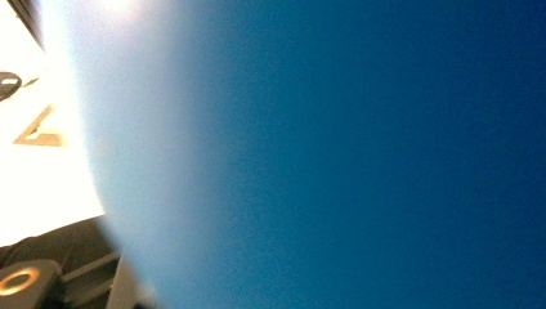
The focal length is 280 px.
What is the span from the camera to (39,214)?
1.000m

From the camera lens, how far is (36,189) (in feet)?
3.523

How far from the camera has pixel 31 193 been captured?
106.2 cm

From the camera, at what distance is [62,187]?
1078 millimetres

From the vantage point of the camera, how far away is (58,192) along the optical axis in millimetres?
1063

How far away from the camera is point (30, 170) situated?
1.139 meters
